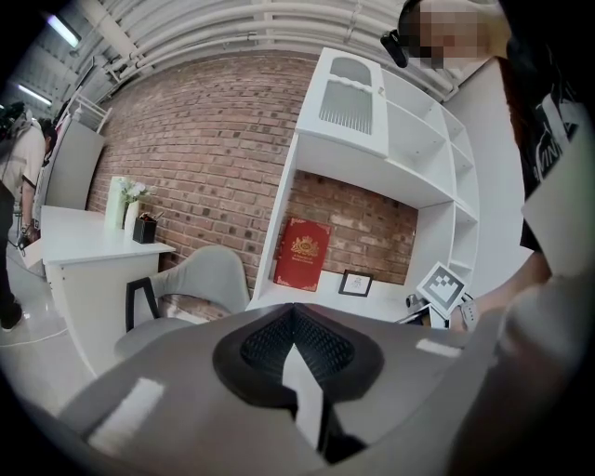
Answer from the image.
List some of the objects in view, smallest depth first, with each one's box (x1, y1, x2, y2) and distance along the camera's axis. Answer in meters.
red certificate folder: [273, 218, 331, 292]; 0.546 m
white desk: [247, 271, 415, 323]; 0.576 m
grey chair: [114, 245, 250, 359]; 0.615 m

